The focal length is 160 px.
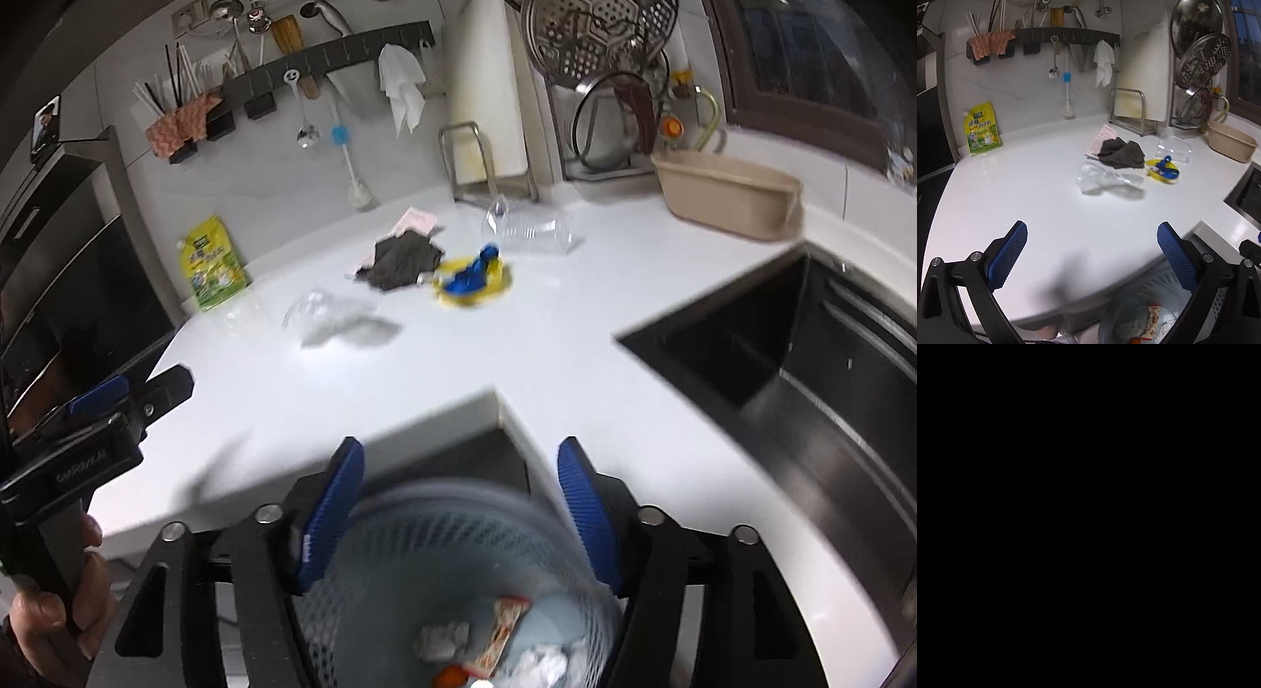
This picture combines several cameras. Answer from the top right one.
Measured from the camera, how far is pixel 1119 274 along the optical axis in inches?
6.60

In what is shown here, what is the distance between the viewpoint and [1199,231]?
0.232 meters

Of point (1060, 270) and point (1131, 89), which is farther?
point (1131, 89)

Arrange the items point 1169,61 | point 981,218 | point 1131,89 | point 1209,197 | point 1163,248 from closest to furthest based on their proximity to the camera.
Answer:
1. point 1163,248
2. point 981,218
3. point 1209,197
4. point 1169,61
5. point 1131,89

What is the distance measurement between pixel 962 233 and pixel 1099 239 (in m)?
0.239

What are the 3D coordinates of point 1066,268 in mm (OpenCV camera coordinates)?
(-29, 119, 177)

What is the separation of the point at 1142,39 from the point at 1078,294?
30.03 inches

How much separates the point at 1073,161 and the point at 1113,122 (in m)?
0.377

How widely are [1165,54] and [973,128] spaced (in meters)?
0.715

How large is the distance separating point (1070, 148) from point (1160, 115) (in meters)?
0.313

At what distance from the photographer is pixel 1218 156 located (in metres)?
0.444

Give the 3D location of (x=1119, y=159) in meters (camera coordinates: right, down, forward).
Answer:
(0.068, -0.028, 0.364)

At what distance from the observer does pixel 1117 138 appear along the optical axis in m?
0.435

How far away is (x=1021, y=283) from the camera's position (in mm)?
153

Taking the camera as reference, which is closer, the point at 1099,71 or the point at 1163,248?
the point at 1163,248

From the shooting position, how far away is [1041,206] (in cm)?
27.7

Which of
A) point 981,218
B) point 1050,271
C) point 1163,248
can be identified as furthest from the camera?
point 981,218

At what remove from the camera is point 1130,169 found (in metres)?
0.378

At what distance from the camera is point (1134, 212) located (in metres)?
0.257

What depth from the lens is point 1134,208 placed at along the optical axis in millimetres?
267

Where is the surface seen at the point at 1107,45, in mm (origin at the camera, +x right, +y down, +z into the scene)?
(66, -499, 499)

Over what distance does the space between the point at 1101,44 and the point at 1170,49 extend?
0.846 feet

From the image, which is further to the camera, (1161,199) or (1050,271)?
(1161,199)
